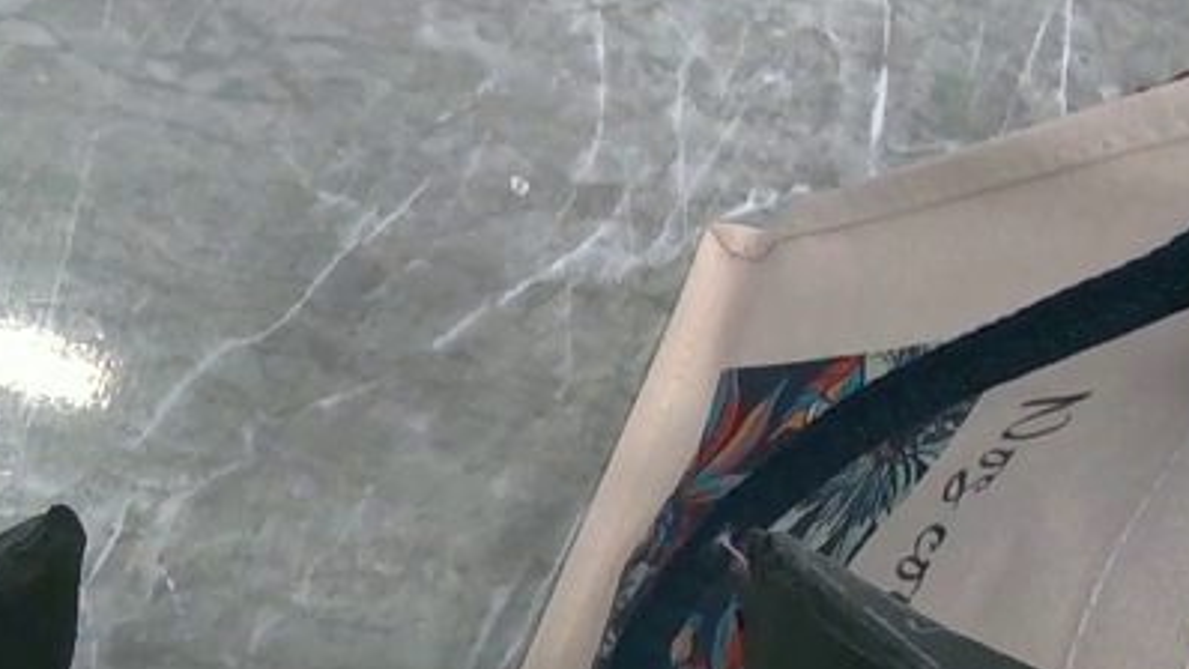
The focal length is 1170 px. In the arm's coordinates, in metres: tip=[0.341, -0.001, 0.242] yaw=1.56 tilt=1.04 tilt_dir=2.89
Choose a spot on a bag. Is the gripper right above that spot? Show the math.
Bag: at (1163, 416)
Going straight down, the gripper lands at: (161, 541)
Gap right in the image ~ 0.130 m
Gap up in the image ~ 0.022 m
Image right, in the arm's axes = (cos(yaw), sin(yaw)) = (cos(1.56), sin(1.56)) = (0.011, 1.000)
Image up, in the arm's axes = (-sin(yaw), cos(yaw)) = (-1.000, 0.011)
Move = gap right * image right + gap up * image up = 0.130 * (0.011, 1.000) + 0.022 * (-1.000, 0.011) = (-0.021, 0.130) m
Goal = tip + move = (0.341, -0.001) + (-0.021, 0.130) = (0.320, 0.129) m
Length of the move = sqrt((-0.021)**2 + 0.130**2) = 0.132 m
Lined up (within 0.02 m)? 0.132 >= 0.02, so no
